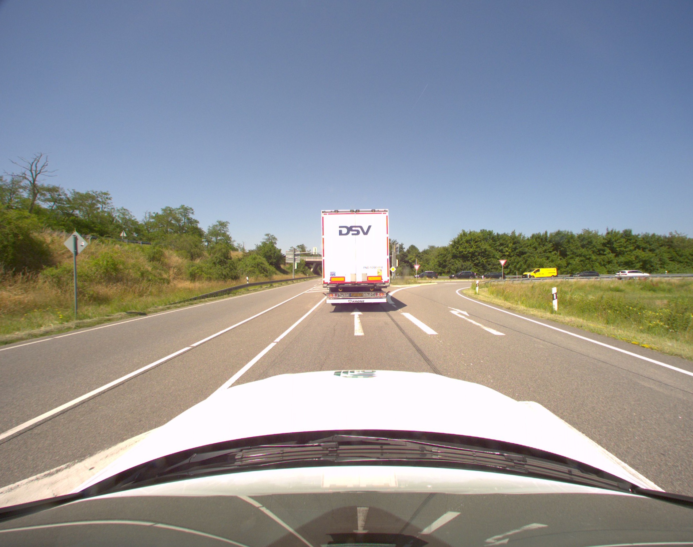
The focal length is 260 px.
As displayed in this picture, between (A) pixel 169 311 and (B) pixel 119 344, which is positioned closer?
(B) pixel 119 344

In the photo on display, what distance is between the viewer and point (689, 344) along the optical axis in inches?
213

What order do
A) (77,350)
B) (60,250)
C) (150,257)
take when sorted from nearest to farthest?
1. (77,350)
2. (60,250)
3. (150,257)

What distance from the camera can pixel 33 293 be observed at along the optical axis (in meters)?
11.7

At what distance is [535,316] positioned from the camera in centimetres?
892

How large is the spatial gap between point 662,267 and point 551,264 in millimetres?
23314

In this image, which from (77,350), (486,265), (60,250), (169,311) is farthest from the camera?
(486,265)

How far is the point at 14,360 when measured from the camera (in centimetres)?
485

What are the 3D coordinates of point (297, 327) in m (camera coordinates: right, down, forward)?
(-1.52, 1.54, 7.25)

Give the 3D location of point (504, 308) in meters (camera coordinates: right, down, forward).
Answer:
(6.53, 1.56, 11.06)

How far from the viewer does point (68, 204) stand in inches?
1123

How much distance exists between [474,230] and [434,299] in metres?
47.1

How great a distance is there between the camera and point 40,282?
13039mm

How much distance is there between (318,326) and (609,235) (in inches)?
2838

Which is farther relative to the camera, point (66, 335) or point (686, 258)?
point (686, 258)

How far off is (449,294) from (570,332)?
11632 millimetres

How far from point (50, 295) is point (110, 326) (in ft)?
23.2

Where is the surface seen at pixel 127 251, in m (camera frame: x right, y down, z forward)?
(-17.53, -1.58, 20.31)

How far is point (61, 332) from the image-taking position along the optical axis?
7.22m

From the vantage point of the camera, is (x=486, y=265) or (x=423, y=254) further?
(x=423, y=254)

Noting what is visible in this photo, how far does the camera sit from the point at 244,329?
7.23 metres

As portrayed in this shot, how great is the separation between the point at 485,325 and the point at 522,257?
181ft

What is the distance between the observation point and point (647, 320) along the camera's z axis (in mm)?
8016
